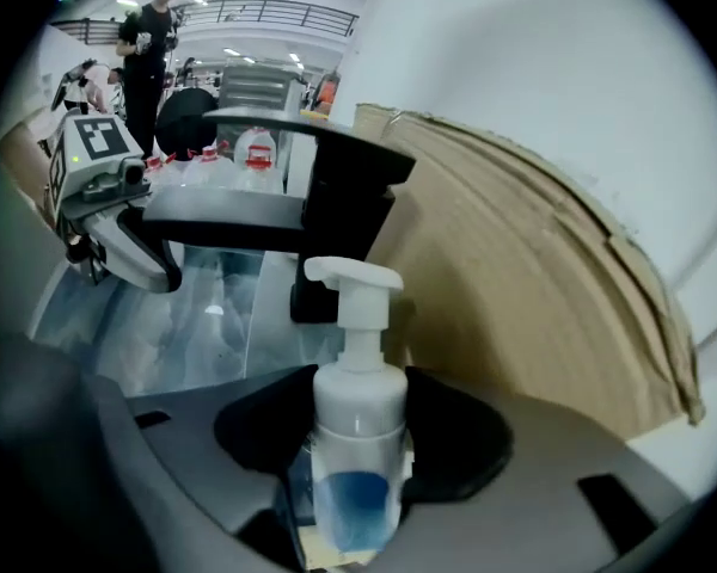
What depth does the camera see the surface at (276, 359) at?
about 6.1 inches
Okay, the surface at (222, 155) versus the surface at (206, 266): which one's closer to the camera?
the surface at (206, 266)
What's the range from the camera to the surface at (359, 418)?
about 2.6 inches
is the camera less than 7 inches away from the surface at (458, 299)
yes
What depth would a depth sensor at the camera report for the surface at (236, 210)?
about 3.6 inches
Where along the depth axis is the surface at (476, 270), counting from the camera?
about 3.0 inches
